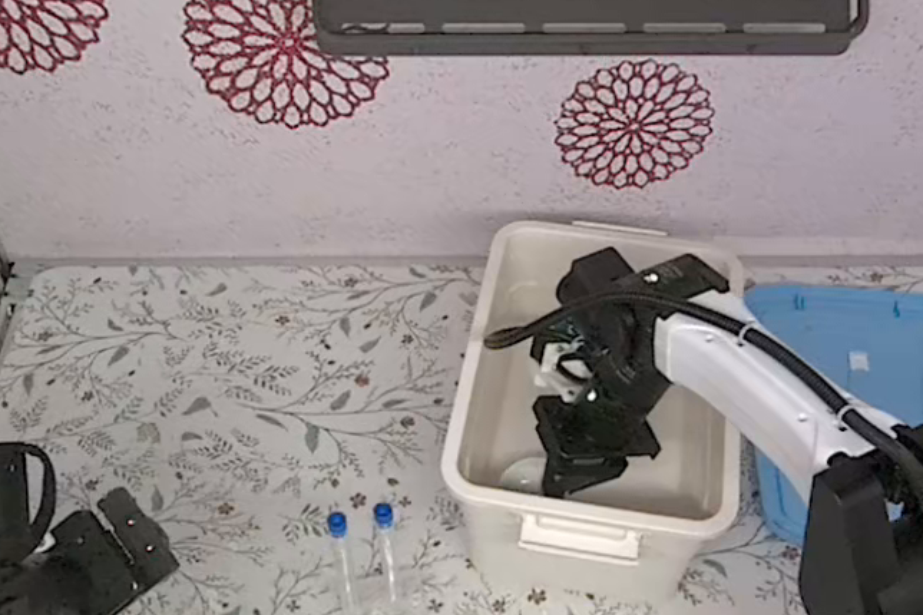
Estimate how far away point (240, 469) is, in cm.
106.1
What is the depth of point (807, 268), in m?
1.24
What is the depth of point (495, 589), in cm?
97.6
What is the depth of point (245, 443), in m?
1.08
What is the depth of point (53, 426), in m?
1.10
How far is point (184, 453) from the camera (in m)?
1.07
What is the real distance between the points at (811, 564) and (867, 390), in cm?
54.1
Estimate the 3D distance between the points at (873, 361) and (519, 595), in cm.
47.6
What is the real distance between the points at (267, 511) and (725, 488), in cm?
44.4
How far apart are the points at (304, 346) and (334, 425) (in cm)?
11.2
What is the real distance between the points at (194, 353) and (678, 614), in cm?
57.8
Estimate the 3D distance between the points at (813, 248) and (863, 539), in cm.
74.8
